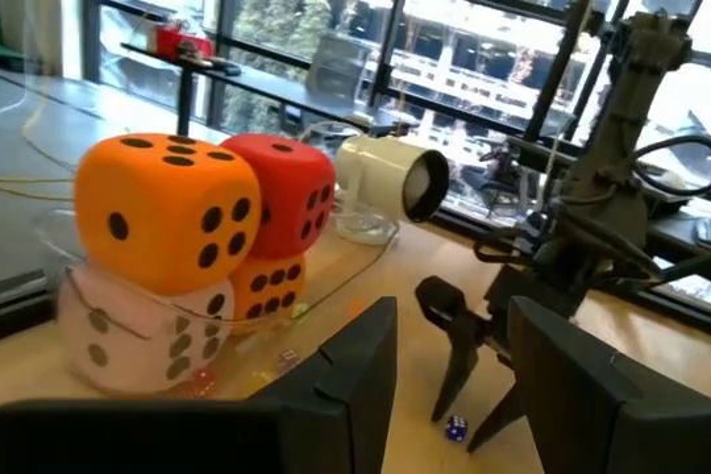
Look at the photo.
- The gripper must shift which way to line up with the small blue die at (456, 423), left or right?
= right
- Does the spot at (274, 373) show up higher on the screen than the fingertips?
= no
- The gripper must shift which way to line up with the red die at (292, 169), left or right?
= left
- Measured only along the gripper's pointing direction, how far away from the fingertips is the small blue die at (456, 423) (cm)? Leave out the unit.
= 19.3
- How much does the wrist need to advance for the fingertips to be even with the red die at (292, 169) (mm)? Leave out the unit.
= 234
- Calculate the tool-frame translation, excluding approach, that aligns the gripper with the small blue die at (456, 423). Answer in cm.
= 2.9 right / 21.6 down
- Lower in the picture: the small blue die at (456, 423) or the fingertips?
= the small blue die at (456, 423)
